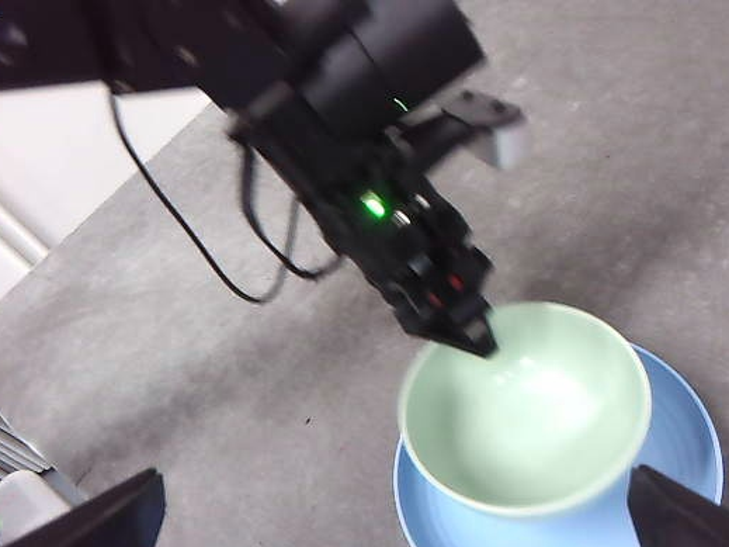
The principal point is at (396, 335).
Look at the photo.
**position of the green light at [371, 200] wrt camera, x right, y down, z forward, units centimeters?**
(-1.2, -6.5, 30.2)

